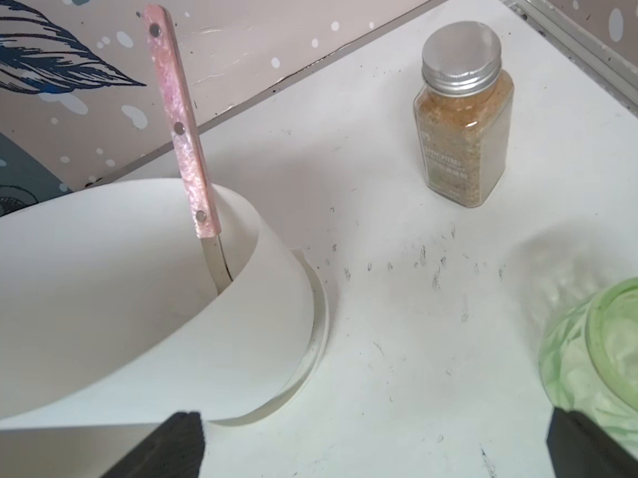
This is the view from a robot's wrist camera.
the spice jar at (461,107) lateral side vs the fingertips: Right
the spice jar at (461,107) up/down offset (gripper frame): 0.05 m up
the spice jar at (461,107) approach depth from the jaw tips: 0.15 m
